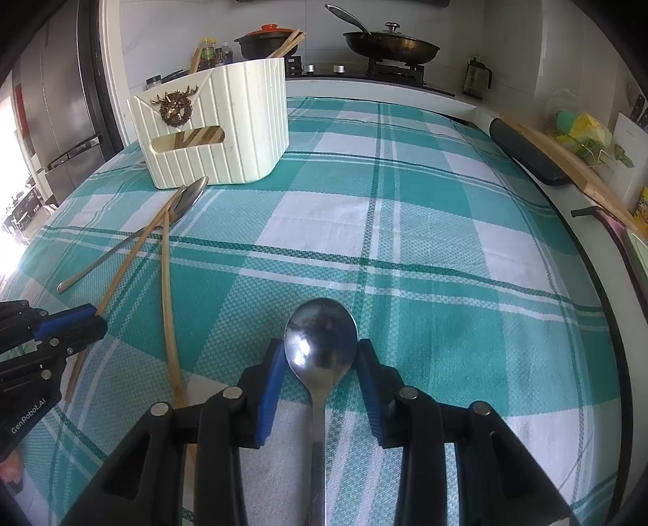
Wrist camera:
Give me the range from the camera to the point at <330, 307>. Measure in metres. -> 0.115
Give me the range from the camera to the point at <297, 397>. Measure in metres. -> 0.111
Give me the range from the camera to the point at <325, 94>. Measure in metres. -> 0.483
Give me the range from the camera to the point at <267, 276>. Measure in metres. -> 0.157
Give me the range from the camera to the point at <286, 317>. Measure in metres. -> 0.139
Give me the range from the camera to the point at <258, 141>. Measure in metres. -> 0.205
